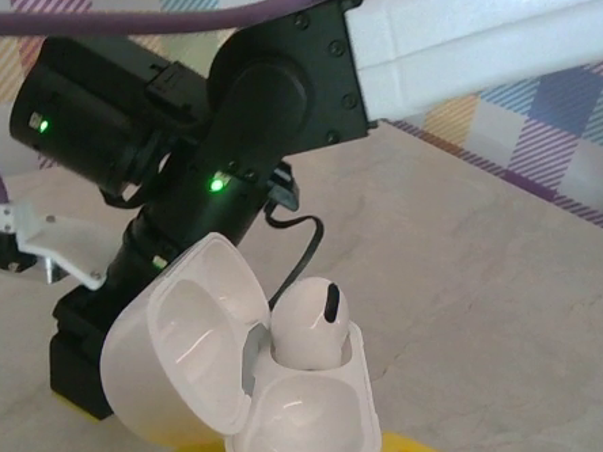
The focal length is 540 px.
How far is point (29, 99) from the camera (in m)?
0.241
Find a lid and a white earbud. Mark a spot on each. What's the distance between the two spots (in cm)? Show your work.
Lid: at (154, 342), depth ≈ 6.2 cm
White earbud: at (311, 312), depth ≈ 9.6 cm
Offset in the image plane ≈ 1.9 cm
Depth offset = 9.6 − 6.2 = 3.4 cm
Total distance = √(offset in the image plane² + depth offset²) = √(1.9² + 3.4²) = 3.9 cm
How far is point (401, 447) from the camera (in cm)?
7.9
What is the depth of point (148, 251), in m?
0.279
